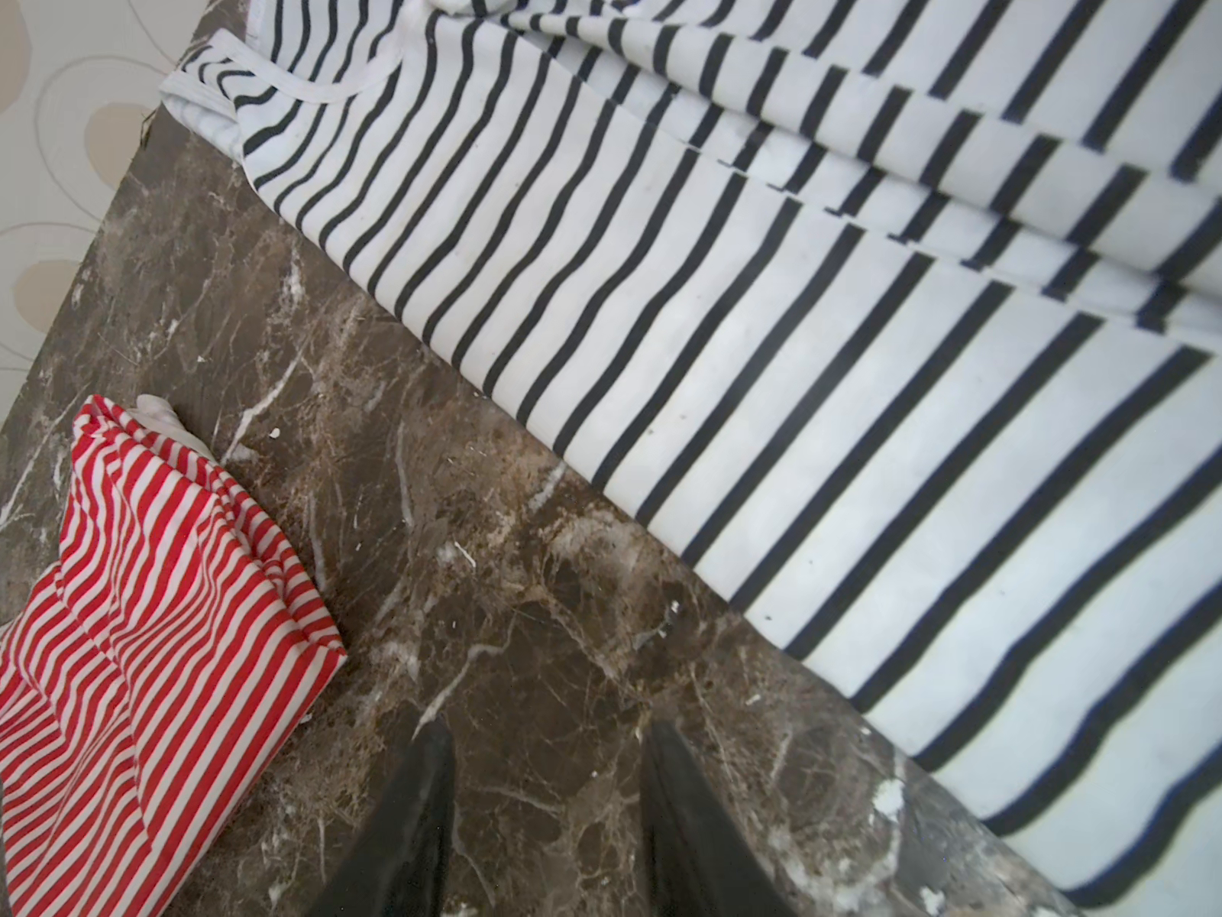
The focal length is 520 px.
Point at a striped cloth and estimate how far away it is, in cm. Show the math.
Position in the image: (153, 676)
Endpoints: (7, 881), (241, 487)
Size in pixels = sqrt((241 - 7)**2 + (881 - 487)**2) = 458 px
Real size ~ 20.3 cm
Distance from the camera = focal length * real size / size in pixels = 520 * 20.3 / 458 = 23.0 cm
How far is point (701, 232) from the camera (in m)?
0.171
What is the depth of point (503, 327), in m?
0.199
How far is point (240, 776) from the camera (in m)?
0.203
